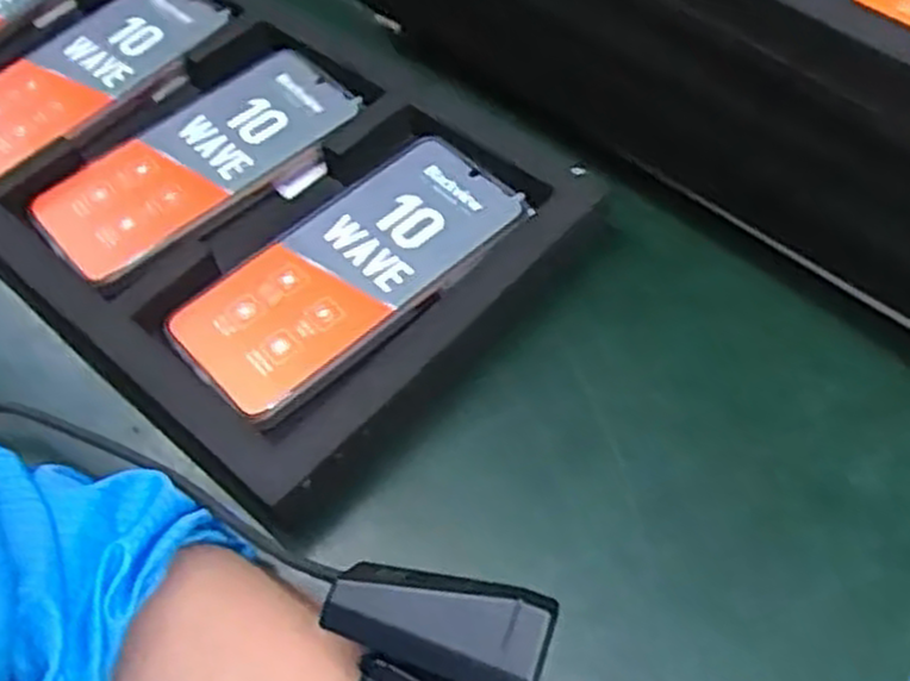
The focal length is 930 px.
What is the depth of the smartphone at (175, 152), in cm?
49.3
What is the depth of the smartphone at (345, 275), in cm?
44.6
